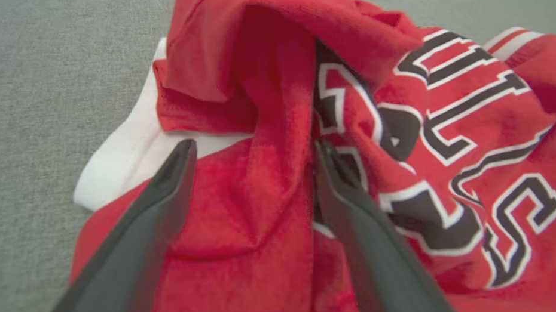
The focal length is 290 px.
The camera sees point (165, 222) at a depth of 3 in.
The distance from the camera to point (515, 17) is 12 in.
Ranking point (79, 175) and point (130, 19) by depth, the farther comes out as point (130, 19).
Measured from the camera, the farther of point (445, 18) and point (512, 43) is point (445, 18).
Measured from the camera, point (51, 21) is 6 in away.
